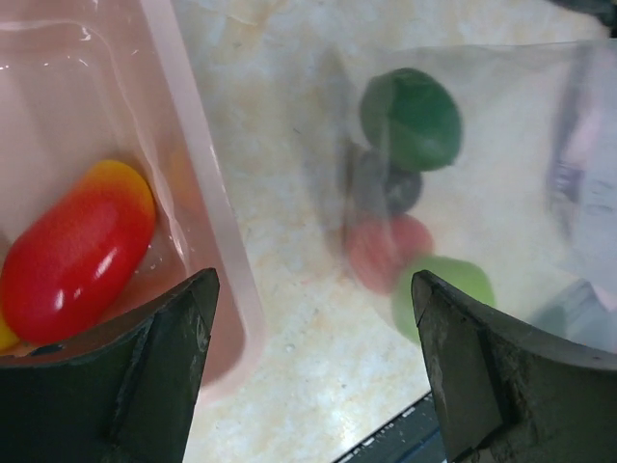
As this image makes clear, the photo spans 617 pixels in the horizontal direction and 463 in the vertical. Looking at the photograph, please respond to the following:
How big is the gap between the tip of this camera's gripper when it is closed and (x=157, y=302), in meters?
0.061

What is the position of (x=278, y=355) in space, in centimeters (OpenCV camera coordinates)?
(-3.4, 11.9, 36.4)

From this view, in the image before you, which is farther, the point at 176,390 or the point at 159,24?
the point at 159,24

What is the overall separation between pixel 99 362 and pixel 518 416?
0.263 feet

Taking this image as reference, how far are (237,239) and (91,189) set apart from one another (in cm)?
11.7

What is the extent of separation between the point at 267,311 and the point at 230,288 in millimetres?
182

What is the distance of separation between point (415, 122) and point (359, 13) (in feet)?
0.498

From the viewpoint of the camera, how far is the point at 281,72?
0.316 meters

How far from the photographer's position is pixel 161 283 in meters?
0.299

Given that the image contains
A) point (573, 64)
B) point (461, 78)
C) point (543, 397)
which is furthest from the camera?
point (573, 64)

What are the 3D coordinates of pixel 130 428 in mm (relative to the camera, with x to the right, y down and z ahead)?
(-40, 43, 81)

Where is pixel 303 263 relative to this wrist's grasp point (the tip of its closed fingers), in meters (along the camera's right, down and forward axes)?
(-0.011, 0.011, 0.210)

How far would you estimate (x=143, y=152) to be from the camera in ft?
0.907

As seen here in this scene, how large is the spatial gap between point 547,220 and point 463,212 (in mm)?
182

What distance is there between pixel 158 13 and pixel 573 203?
58.0 centimetres

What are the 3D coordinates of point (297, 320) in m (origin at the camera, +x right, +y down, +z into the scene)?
(-0.016, 0.086, 0.368)

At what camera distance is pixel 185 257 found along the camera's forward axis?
0.305 m

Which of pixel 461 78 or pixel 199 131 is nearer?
pixel 199 131

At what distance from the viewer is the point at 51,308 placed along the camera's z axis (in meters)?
0.214

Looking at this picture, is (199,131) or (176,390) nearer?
(176,390)

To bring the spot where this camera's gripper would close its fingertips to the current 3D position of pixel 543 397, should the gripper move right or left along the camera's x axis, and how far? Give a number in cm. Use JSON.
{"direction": "right", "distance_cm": 3.8}

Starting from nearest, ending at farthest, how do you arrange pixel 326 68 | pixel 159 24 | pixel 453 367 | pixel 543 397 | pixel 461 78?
1. pixel 543 397
2. pixel 453 367
3. pixel 159 24
4. pixel 326 68
5. pixel 461 78

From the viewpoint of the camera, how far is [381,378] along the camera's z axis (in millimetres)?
438

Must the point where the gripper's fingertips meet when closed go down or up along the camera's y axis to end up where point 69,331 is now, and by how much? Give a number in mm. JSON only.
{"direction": "down", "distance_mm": 41}

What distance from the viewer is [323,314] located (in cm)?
38.1

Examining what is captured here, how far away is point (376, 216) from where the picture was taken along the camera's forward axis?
347 mm

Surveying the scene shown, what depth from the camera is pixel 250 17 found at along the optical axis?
29.5 cm
